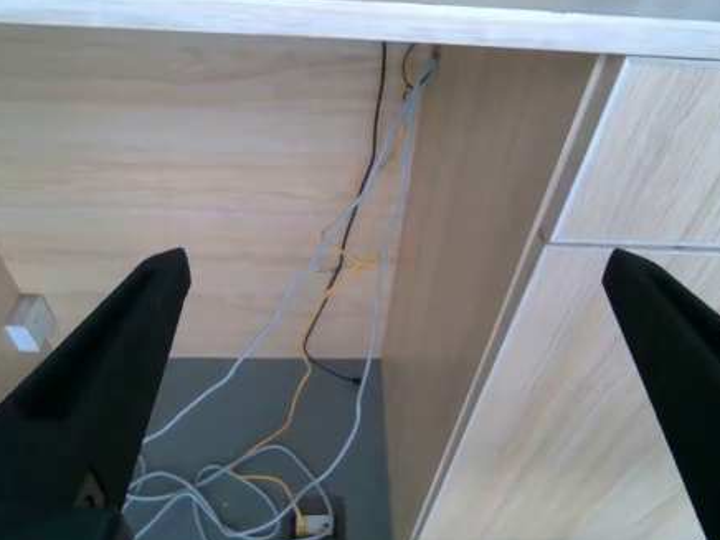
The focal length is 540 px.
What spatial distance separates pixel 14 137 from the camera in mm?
817

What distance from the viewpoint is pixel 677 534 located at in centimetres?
73.9

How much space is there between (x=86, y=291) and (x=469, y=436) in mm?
828

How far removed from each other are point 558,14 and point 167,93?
2.081 ft

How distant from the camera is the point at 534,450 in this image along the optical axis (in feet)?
1.84

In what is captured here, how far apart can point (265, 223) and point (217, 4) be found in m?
0.67

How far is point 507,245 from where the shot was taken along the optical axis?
0.43 metres

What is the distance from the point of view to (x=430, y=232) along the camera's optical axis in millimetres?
711

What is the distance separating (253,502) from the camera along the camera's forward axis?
0.99 m

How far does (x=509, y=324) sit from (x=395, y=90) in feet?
1.47

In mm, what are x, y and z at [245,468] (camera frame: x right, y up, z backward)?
(-222, -385, -1030)

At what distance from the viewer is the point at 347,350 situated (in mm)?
1167

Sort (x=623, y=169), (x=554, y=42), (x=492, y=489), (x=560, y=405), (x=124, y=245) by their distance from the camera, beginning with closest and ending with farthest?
(x=554, y=42), (x=623, y=169), (x=560, y=405), (x=492, y=489), (x=124, y=245)

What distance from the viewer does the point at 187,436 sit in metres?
1.06

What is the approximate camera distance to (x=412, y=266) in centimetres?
82.8

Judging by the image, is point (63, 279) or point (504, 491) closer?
point (504, 491)

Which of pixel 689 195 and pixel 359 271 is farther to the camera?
pixel 359 271

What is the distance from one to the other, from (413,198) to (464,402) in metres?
0.38

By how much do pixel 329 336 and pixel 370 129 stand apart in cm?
48.2

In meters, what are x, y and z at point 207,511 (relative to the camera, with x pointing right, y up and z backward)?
(-0.281, -0.445, -0.977)

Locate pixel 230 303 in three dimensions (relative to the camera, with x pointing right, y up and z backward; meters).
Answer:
(-0.257, -0.069, -1.070)

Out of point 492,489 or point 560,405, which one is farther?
point 492,489

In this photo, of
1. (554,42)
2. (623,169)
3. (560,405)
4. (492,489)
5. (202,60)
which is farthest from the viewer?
(202,60)
